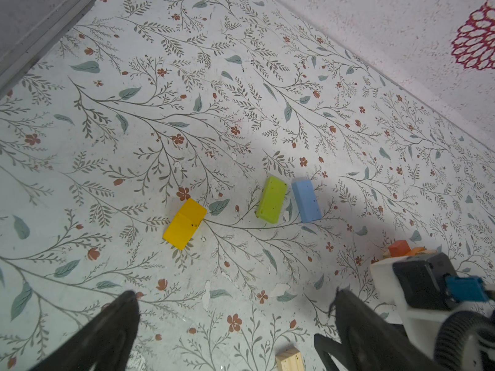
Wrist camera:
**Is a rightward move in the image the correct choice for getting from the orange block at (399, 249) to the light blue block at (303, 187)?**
no

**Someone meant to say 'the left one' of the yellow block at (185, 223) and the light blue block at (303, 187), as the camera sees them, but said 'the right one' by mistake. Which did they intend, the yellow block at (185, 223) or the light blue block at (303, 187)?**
the yellow block

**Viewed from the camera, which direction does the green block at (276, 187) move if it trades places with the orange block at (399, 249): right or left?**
right

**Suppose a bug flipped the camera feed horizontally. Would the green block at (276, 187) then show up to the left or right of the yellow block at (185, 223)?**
left

